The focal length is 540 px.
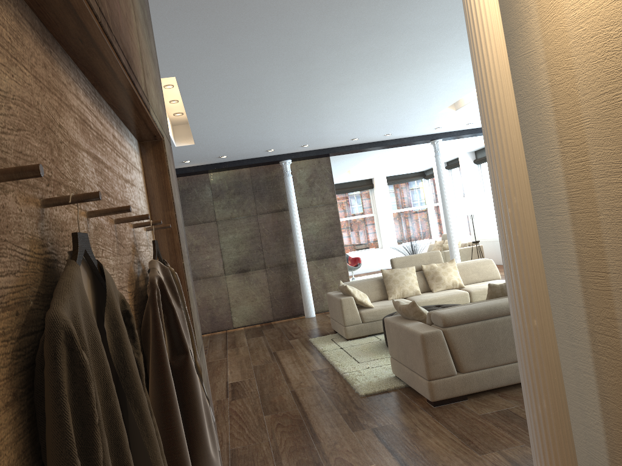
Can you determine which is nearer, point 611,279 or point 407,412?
point 611,279

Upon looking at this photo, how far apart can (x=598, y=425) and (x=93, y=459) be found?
8.35 ft

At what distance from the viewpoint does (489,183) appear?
14.0m

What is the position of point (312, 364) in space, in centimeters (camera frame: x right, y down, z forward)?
(2, 152, 618)

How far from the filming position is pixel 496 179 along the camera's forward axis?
2.45m

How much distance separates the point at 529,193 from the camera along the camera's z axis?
7.98ft

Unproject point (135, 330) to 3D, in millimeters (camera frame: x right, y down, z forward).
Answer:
(-364, 203, 1117)

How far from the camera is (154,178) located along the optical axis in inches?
91.1

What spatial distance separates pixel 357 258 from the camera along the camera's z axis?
15744mm

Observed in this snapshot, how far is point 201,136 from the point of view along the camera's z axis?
7.14 meters

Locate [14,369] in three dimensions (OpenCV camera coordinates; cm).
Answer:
(-38, 18, 70)

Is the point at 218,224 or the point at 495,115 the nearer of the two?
the point at 495,115

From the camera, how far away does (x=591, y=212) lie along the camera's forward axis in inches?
93.1

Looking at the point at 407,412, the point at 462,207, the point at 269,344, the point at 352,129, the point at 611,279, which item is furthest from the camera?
the point at 462,207

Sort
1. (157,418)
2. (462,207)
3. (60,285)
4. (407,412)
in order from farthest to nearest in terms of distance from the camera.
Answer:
(462,207) > (407,412) > (157,418) > (60,285)

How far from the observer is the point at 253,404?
198 inches

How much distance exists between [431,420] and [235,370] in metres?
3.17

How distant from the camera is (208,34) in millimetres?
3816

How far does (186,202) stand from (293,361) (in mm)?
4438

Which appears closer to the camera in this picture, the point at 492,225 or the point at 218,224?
the point at 218,224

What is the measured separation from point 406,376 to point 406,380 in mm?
56

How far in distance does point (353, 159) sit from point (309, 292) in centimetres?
367

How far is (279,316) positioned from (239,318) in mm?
728
